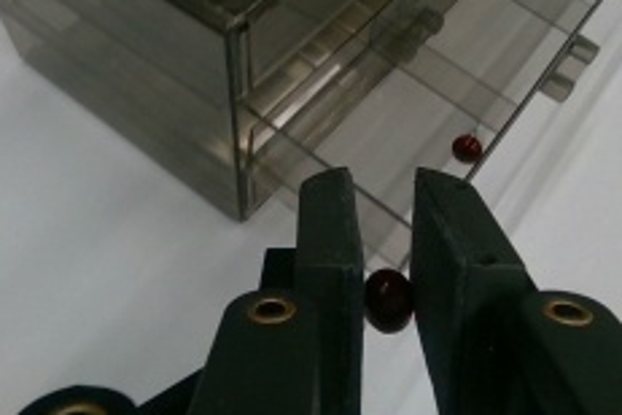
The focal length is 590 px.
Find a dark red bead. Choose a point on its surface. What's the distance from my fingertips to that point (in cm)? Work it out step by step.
Where the fingertips would meet: pixel (381, 219), depth ~ 11.4 cm
Dark red bead: pixel (389, 295), depth ~ 9.8 cm
Ahead = object depth - fingertip depth = 9.8 - 11.4 = -1.6 cm
Right of the fingertips ~ 0.0 cm
Down from the fingertips ~ 1.2 cm
Straight-line distance = sqrt(ahead**2 + right**2 + down**2) = sqrt((-1.6)**2 + 0.0**2 + 1.2**2) = 2.0 cm
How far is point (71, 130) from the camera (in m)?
0.247
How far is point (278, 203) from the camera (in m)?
0.240
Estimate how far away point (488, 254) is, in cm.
7.8
